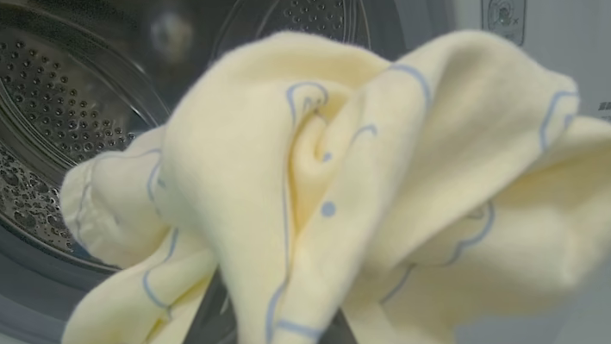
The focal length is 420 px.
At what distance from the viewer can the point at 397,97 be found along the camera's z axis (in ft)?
0.289

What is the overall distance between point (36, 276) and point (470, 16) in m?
0.306

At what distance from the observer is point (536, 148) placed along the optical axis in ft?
0.345

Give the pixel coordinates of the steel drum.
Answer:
(98, 55)

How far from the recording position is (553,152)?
0.109 metres

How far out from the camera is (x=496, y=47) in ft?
0.330

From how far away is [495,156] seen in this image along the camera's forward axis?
104 millimetres

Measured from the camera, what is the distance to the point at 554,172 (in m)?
0.112

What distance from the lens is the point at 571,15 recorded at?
0.232 m

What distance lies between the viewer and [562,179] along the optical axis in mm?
113

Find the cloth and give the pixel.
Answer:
[364, 186]

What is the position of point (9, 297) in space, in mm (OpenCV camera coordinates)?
(-194, 81, 249)

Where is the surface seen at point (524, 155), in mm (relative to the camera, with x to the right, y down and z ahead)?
(51, -4, 104)
